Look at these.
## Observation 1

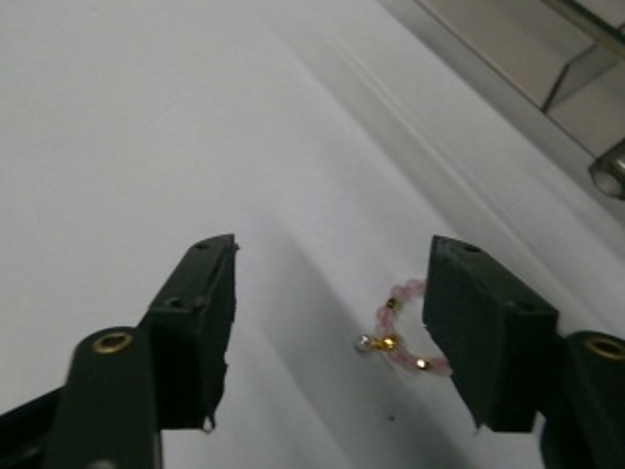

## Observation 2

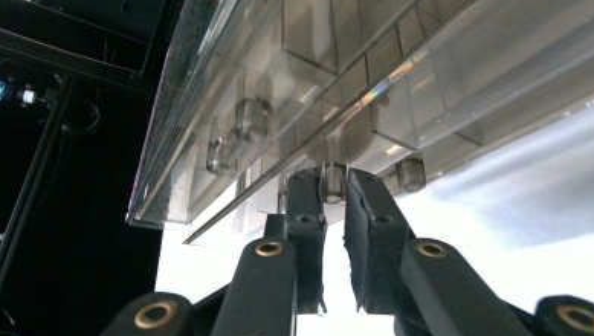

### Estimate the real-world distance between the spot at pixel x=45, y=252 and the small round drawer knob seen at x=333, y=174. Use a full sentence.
The 3D distance between the spot at pixel x=45, y=252 and the small round drawer knob seen at x=333, y=174 comes to 116.6 cm.

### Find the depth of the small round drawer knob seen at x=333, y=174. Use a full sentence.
Along the camera's viewing axis, the small round drawer knob seen at x=333, y=174 is 9.7 cm out.

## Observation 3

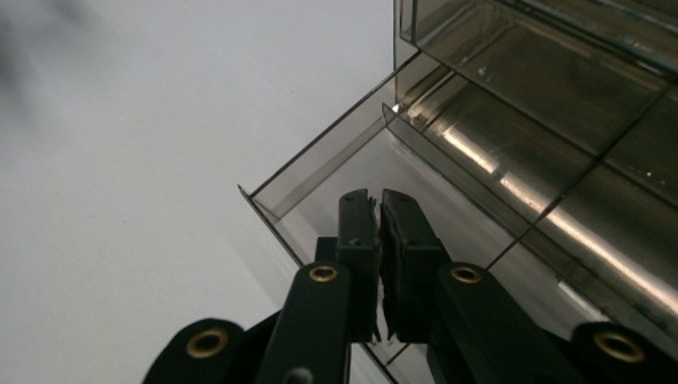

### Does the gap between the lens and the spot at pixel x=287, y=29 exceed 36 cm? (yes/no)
No.

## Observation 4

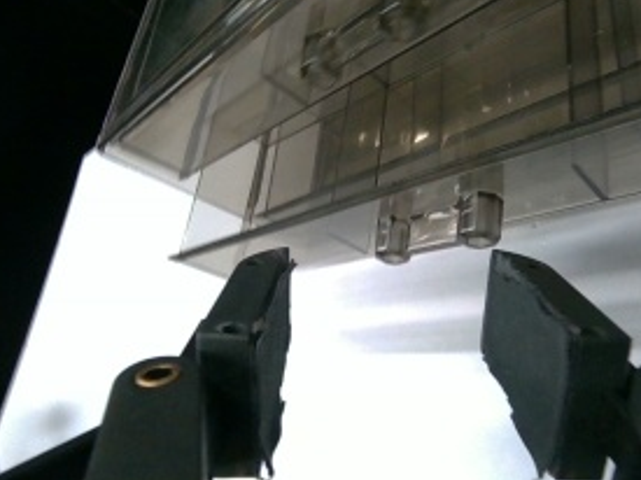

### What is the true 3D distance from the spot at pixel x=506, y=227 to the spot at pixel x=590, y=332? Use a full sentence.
The Euclidean distance from the spot at pixel x=506, y=227 to the spot at pixel x=590, y=332 measures 10.3 cm.

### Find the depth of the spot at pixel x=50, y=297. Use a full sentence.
The depth of the spot at pixel x=50, y=297 is 56.2 cm.

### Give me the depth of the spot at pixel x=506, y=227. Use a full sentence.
The range from the camera to the spot at pixel x=506, y=227 is 16.6 cm.

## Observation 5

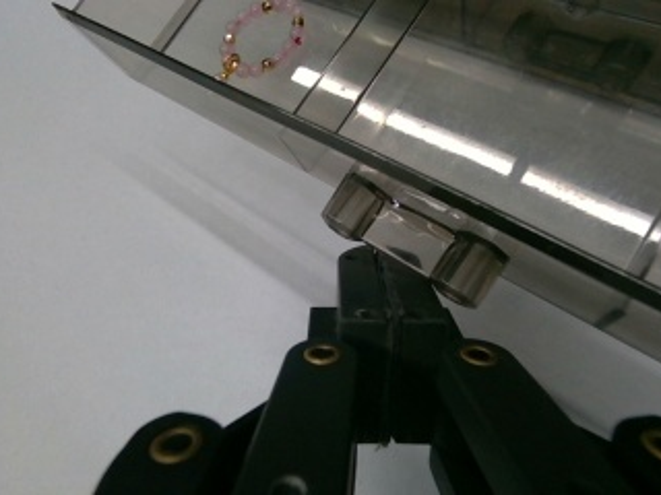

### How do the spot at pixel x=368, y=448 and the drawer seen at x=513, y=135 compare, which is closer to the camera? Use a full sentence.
Comparing how far the spot at pixel x=368, y=448 and the drawer seen at x=513, y=135 are from the camera, the nearer is the spot at pixel x=368, y=448.

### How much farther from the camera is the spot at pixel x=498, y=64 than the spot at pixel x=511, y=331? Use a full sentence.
The depth of the spot at pixel x=498, y=64 exceeds that of the spot at pixel x=511, y=331 by 2.8 cm.

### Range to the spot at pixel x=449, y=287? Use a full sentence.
In this image, the depth of the spot at pixel x=449, y=287 is roughly 7.8 cm.

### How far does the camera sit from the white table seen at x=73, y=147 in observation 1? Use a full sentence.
Along the camera's viewing axis, the white table seen at x=73, y=147 in observation 1 is 16.0 cm out.

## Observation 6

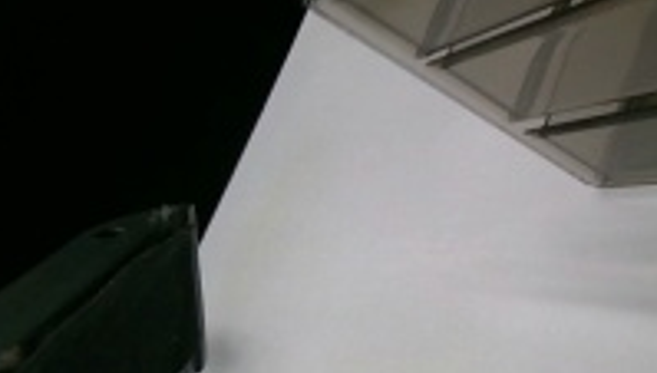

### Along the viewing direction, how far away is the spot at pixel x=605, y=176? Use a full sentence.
Judging by eye, the spot at pixel x=605, y=176 is 19.4 cm from the camera.

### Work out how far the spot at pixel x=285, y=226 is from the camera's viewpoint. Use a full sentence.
The spot at pixel x=285, y=226 has a depth from the camera of 46.0 cm.

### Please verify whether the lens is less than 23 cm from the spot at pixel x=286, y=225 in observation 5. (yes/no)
Yes.

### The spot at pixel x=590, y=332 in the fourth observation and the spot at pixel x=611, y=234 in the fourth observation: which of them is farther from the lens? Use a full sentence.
Of the two, the spot at pixel x=590, y=332 in the fourth observation and the spot at pixel x=611, y=234 in the fourth observation, the farther is the spot at pixel x=611, y=234 in the fourth observation.

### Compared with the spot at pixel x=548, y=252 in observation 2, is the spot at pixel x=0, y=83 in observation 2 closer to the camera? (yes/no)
No.

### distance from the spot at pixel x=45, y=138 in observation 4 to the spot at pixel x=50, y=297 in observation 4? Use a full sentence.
The straight-line distance between the spot at pixel x=45, y=138 in observation 4 and the spot at pixel x=50, y=297 in observation 4 is 79.2 cm.

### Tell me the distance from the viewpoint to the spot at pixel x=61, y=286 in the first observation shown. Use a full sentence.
The z-distance from the camera to the spot at pixel x=61, y=286 in the first observation shown is 13.9 cm.

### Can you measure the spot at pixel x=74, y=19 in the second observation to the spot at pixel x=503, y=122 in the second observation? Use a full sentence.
The spot at pixel x=74, y=19 in the second observation and the spot at pixel x=503, y=122 in the second observation are 140.0 cm apart.

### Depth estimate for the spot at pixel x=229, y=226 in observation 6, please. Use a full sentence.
The spot at pixel x=229, y=226 in observation 6 has a depth from the camera of 58.8 cm.

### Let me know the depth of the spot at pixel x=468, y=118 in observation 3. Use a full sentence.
The camera's distance to the spot at pixel x=468, y=118 in observation 3 comes out to 18.8 cm.

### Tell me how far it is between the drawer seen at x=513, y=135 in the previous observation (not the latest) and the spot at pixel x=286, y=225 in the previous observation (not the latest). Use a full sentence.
The straight-line distance between the drawer seen at x=513, y=135 in the previous observation (not the latest) and the spot at pixel x=286, y=225 in the previous observation (not the latest) is 7.5 cm.

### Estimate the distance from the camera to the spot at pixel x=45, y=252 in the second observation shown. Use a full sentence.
Seen from the camera, the spot at pixel x=45, y=252 in the second observation shown lies at a depth of 95.7 cm.

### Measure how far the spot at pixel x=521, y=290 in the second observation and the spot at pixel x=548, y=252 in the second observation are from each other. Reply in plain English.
Straight-line distance, the spot at pixel x=521, y=290 in the second observation to the spot at pixel x=548, y=252 in the second observation: 1.5 cm.

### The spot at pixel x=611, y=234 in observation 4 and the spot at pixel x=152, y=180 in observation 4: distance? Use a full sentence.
Taking depth into account, the spot at pixel x=611, y=234 in observation 4 and the spot at pixel x=152, y=180 in observation 4 are 38.1 cm apart.

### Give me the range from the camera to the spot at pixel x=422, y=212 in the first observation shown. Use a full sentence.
The spot at pixel x=422, y=212 in the first observation shown is at a depth of 13.1 cm.

